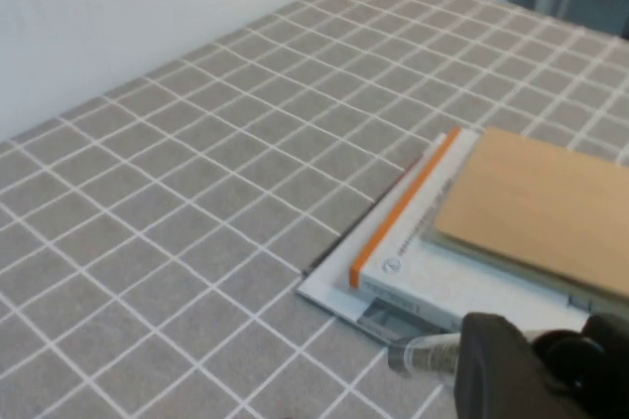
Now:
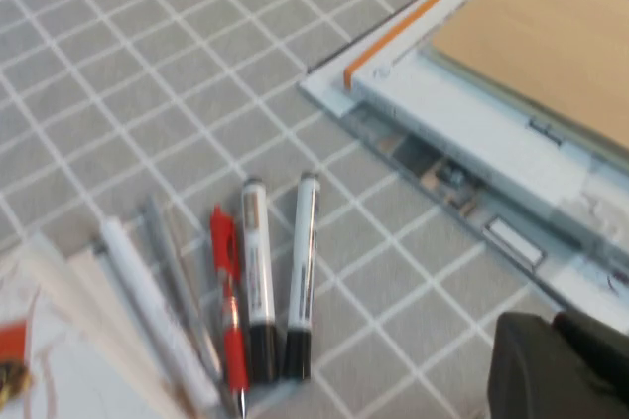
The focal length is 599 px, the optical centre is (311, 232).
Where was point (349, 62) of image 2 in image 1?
[350, 258]
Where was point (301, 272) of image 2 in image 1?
out of view
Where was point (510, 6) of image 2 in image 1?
[500, 181]
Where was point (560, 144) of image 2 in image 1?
hidden
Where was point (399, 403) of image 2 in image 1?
out of view
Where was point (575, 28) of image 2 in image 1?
[574, 195]
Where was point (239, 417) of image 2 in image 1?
out of view
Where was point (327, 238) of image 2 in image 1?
out of view
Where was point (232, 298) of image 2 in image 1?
out of view
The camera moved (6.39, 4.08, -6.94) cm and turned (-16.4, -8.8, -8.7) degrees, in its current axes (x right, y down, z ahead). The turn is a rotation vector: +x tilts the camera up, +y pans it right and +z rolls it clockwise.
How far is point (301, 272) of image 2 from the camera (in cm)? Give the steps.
Same point in image 1: out of view, so can't triangulate
Depth ≈ 38.4 cm
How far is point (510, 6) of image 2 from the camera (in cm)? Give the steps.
Same point in image 1: (500, 181)
Lens distortion: small
Without the rotation = (500, 181) rotated by (16.4, 8.8, 8.7) degrees = (644, 31)
Parallax in x = 644 − 510 = 134 px
Pixels from centre = 644 − 311 = 333 px
Depth = (focal length × move right − pixels from centre × move ahead) ÷ parallax = (599 × 6.39 − 333 × (-6.94)) ÷ 134 = (3827.61 − (-2311.02)) ÷ 134 = 6138.63 ÷ 134 = 45.8 cm
